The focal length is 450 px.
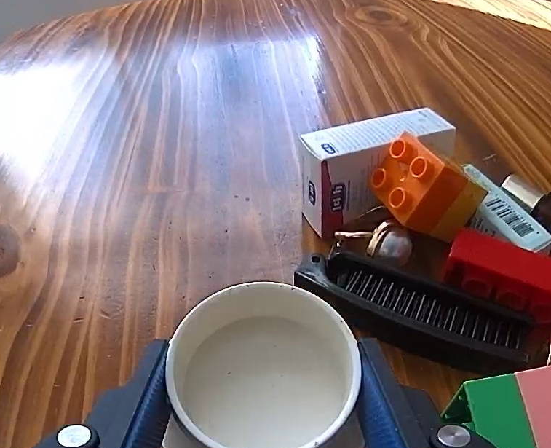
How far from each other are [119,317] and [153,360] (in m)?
0.092

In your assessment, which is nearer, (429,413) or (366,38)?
(429,413)

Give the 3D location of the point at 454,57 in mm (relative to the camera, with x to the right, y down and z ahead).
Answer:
(175, -162, 391)

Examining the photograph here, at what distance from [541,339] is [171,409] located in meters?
0.147

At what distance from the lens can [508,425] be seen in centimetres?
11.3

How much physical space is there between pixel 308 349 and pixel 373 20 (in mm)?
455

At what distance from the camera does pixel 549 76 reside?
0.367 m

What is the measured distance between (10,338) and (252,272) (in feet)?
0.395

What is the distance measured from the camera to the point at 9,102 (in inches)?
14.85

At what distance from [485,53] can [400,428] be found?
0.430 meters

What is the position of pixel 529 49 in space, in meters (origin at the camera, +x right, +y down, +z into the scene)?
(0.288, -0.197, 0.420)

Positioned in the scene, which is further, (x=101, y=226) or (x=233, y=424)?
(x=101, y=226)

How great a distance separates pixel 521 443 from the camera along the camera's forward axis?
108mm

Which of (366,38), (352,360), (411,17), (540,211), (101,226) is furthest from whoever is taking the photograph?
(411,17)

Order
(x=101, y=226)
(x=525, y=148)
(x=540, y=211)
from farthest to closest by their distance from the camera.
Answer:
(x=525, y=148) > (x=101, y=226) > (x=540, y=211)

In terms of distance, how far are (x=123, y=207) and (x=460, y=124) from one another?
0.761 ft

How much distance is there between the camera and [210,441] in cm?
9.5

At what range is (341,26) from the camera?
454 millimetres

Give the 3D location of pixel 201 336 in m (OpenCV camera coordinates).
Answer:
(-0.020, 0.030, 0.118)

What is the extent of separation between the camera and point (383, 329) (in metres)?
0.169

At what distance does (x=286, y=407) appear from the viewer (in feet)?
0.363

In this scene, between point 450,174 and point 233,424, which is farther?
point 450,174

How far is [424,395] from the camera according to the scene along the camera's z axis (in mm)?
93
